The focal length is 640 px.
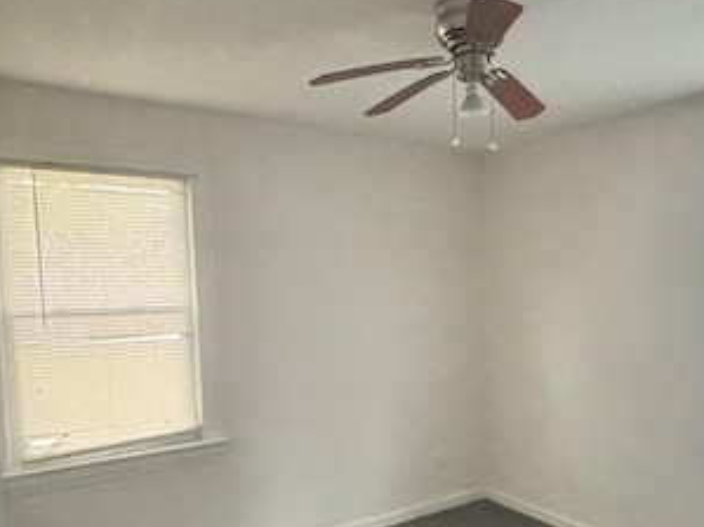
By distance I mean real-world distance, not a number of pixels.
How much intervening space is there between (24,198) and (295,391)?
1.56 meters

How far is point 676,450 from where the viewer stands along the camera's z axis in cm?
298

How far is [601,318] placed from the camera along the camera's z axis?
342 cm

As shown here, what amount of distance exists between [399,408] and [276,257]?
1226 millimetres

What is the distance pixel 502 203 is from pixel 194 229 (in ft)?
6.28

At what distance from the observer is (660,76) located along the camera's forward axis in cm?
269

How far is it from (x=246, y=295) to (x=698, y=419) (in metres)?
2.43

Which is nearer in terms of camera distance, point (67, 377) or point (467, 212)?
point (67, 377)

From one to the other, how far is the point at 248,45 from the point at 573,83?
4.49 feet

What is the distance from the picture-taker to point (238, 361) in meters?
3.55

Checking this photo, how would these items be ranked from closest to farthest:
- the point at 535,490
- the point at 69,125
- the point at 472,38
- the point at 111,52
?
the point at 472,38, the point at 111,52, the point at 69,125, the point at 535,490

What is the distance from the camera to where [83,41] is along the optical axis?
103 inches

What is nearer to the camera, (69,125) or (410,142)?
(69,125)

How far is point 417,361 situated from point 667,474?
5.51 feet

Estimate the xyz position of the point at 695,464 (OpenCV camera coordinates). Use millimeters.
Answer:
(1730, 1009, 2885)

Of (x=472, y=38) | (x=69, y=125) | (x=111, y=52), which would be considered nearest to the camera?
(x=472, y=38)

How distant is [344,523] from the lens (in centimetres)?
381

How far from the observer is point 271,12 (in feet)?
7.44

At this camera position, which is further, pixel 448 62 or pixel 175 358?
pixel 175 358

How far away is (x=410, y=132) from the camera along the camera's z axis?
383 centimetres

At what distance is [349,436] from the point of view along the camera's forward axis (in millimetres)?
3845

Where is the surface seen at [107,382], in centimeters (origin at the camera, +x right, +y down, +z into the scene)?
(-114, 59, 329)

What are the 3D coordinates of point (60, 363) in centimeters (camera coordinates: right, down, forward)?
(-130, 49, 319)
